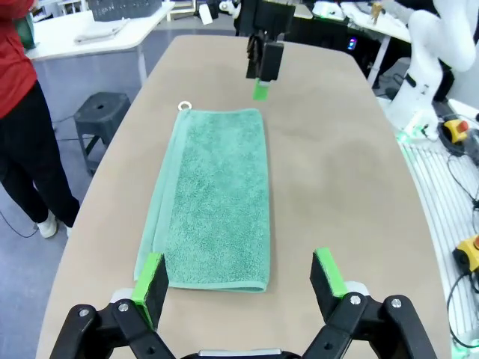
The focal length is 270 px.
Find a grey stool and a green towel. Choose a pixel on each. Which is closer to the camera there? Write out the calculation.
Grey stool: at (99, 117), depth ≈ 120.6 cm
Green towel: at (208, 216), depth ≈ 39.3 cm
Depths: 39.3 < 120.6
Closer to the camera: green towel
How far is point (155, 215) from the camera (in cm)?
38.6
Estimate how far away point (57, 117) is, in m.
1.867
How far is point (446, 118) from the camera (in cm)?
82.3
